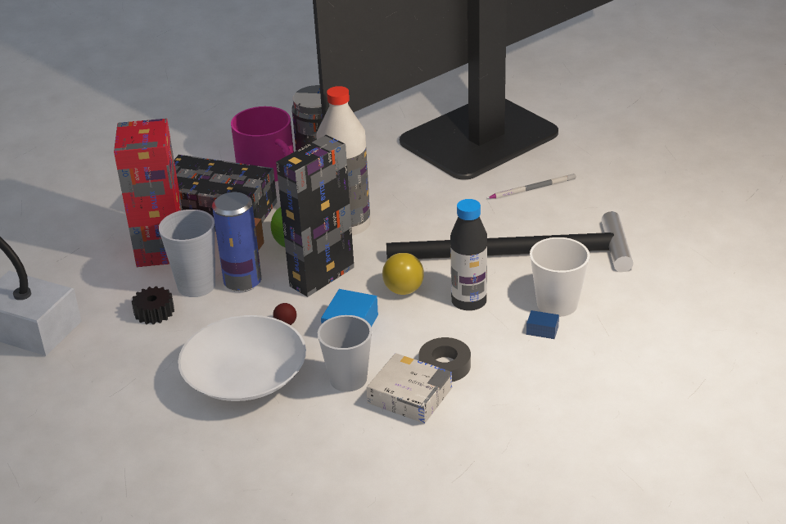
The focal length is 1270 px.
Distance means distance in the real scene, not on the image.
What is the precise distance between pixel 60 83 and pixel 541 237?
0.975 m

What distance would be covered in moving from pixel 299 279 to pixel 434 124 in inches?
18.55

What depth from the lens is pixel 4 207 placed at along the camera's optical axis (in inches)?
76.42

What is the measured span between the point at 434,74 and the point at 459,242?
15.00 inches

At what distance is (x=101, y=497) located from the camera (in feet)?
4.745

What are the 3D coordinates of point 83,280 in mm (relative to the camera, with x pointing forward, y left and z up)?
(1782, 434, -26)

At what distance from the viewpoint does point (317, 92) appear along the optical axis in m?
1.945

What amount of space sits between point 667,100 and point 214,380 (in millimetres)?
962

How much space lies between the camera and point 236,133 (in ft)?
6.345

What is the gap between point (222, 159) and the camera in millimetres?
2030

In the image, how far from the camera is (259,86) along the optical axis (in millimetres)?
2222

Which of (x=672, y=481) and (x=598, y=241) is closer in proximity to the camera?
(x=672, y=481)

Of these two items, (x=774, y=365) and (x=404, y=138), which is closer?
(x=774, y=365)

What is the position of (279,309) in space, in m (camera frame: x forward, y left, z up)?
(1.665, 0.148, -0.062)

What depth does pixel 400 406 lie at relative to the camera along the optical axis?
5.009 ft

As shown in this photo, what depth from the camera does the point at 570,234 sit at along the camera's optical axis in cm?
178.5

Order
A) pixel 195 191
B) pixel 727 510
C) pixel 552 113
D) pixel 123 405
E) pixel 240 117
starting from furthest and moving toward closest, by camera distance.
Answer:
pixel 552 113, pixel 240 117, pixel 195 191, pixel 123 405, pixel 727 510

